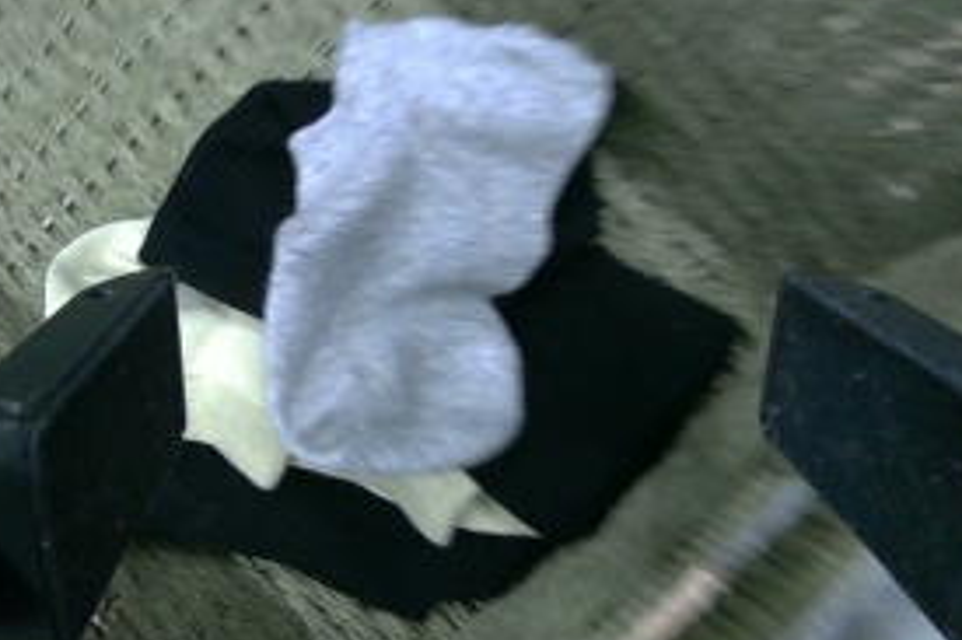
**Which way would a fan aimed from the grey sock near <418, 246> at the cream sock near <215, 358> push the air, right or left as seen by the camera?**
left

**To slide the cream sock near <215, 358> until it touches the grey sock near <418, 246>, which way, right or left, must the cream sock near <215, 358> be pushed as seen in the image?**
right

